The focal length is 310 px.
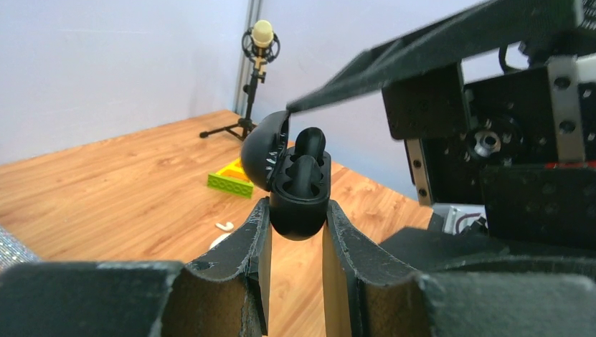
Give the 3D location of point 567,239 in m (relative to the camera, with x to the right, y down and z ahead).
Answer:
(0.129, 0.034, 0.145)

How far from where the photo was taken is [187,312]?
39 mm

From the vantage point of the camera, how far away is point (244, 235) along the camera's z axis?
0.10 meters

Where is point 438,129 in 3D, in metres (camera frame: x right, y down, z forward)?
(0.081, -0.022, 0.176)

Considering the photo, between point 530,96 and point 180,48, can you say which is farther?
point 180,48

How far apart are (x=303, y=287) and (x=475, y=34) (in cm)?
43.8

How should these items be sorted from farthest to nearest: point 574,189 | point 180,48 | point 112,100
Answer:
point 180,48 → point 112,100 → point 574,189

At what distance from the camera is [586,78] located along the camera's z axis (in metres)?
0.13

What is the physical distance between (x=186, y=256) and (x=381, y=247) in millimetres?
386

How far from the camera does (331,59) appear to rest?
85.7 centimetres

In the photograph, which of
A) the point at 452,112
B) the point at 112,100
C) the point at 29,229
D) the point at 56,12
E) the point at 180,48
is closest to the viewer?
the point at 452,112

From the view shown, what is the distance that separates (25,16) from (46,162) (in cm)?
25.3

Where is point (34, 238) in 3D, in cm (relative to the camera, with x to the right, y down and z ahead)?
(-38.2, 10.1, 44.8)

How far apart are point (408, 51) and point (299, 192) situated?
0.08 meters

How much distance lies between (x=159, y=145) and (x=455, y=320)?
0.80 meters

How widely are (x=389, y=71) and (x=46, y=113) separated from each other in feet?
2.25

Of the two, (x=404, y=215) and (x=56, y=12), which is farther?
(x=404, y=215)

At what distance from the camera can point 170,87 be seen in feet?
2.64

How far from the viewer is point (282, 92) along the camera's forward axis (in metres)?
0.97

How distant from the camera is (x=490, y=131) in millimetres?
169

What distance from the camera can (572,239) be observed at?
0.469 ft

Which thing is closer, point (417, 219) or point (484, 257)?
point (484, 257)

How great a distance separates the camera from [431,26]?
0.15m
